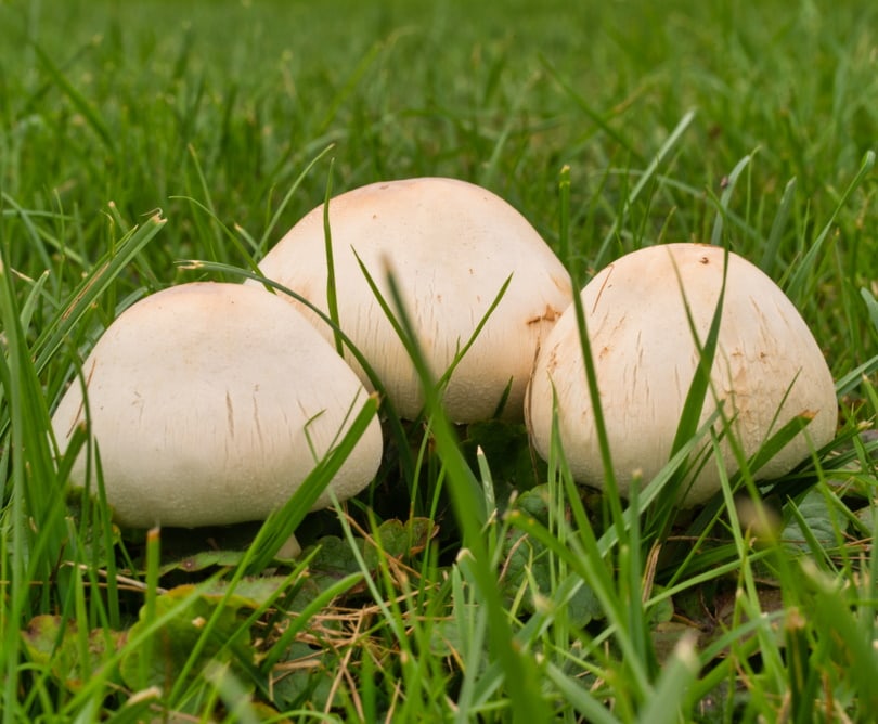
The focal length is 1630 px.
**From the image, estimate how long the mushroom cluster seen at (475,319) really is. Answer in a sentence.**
I make the mushroom cluster seen at (475,319) about 18.1 cm.

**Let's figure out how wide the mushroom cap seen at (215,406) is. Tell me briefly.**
Just about 7.5 cm.

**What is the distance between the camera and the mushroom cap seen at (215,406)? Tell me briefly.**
38.2 cm, roughly.

